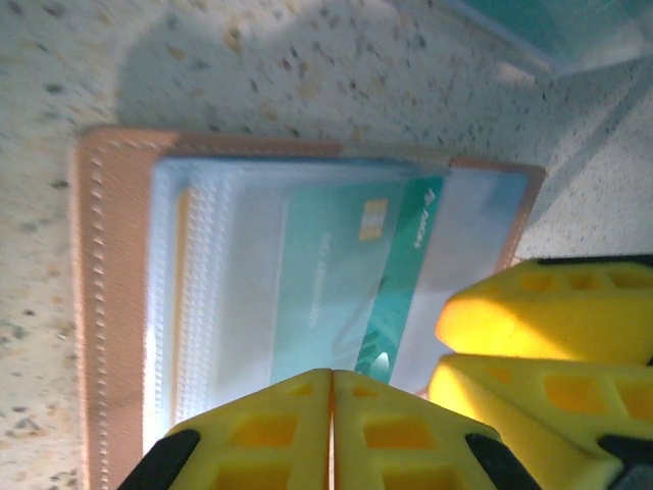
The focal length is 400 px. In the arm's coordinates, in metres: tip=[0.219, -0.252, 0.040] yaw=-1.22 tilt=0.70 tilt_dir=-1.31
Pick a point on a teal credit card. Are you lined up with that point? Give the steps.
Teal credit card: at (354, 239)
Where the gripper would land, going straight down: (289, 348)
Gap right in the image ≈ 0.022 m
Gap up in the image ≈ 0.025 m
Image right, in the arm's axes = (cos(yaw), sin(yaw)) = (cos(-1.22), sin(-1.22)) = (0.344, -0.939)
Image up, in the arm's axes = (-sin(yaw), cos(yaw)) = (0.939, 0.344)
Move = gap right * image right + gap up * image up = 0.022 * (0.344, -0.939) + 0.025 * (0.939, 0.344) = (0.031, -0.012) m
New position = tip + move = (0.219, -0.252) + (0.031, -0.012) = (0.250, -0.264) m
Distance to move = sqrt(0.031^2 + (-0.012)^2) = 0.033 m
Lined up (within 0.02 m)? 0.033 >= 0.02, so no
